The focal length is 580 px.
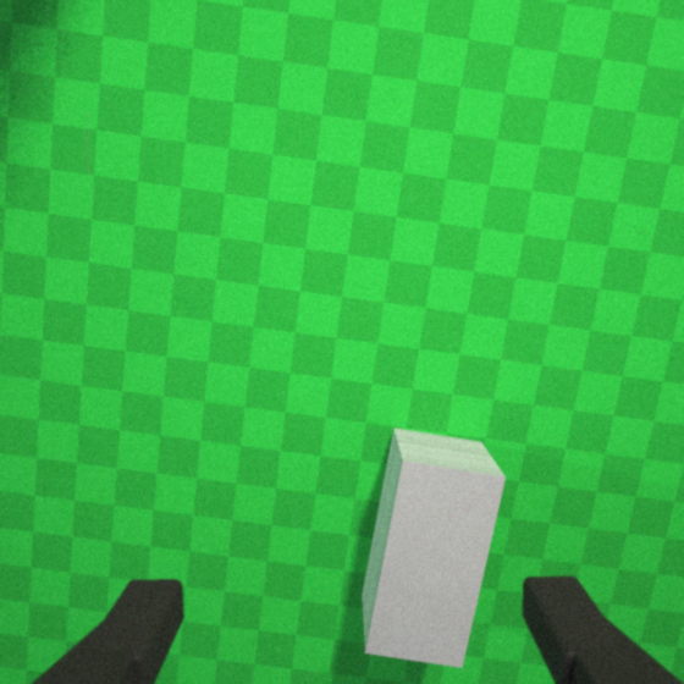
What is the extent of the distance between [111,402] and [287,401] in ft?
0.204

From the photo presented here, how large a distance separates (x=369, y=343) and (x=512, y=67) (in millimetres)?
100

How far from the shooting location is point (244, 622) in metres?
0.219

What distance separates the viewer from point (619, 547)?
0.214m

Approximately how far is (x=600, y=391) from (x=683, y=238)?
58 mm

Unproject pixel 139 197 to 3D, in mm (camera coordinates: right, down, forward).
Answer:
(-67, -48, 193)

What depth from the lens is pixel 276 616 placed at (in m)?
0.219

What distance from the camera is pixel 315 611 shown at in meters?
0.219

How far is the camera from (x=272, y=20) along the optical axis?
18.4 cm

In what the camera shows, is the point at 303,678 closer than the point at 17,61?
No

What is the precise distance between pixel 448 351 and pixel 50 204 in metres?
0.143

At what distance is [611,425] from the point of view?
0.206 metres

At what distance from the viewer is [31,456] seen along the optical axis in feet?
0.684

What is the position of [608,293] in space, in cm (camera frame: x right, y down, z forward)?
(9.1, -1.6, 19.8)

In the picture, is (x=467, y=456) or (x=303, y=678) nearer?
(x=467, y=456)

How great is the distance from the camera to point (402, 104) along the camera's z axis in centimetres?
18.8
